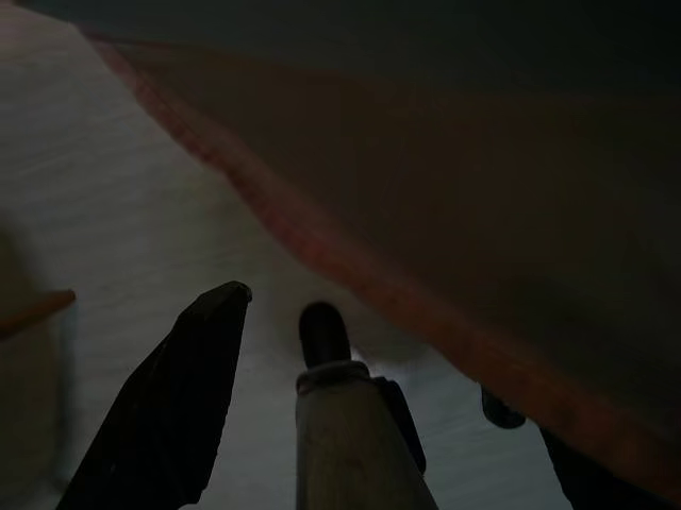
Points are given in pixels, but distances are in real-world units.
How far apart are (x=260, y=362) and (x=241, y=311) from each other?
571 mm

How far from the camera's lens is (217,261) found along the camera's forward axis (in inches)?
24.46

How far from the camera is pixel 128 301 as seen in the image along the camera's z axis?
0.65m

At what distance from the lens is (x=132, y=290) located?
0.65 m

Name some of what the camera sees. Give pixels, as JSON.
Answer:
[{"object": "dark cloth", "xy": [479, 211]}]

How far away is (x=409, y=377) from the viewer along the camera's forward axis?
625mm

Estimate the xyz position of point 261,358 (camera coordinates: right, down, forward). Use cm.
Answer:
(-12.4, 15.7, 64.7)

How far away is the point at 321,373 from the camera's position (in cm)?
30.8

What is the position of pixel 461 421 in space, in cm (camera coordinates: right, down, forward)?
(16.9, 24.3, 62.6)

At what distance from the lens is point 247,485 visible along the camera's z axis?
0.65 m

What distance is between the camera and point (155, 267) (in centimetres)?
64.2

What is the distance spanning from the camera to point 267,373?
2.096 ft
